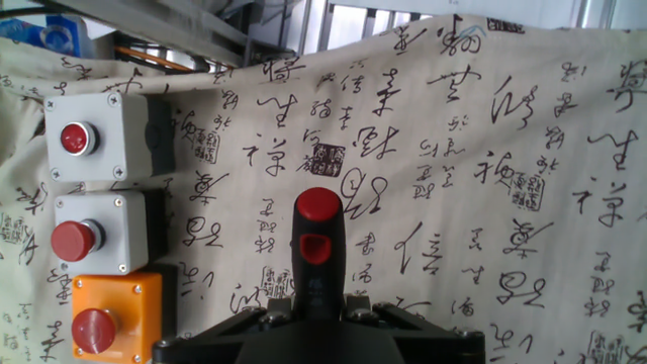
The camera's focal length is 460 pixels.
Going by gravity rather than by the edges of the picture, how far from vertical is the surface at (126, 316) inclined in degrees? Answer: 87
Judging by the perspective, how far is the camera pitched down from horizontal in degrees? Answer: 79
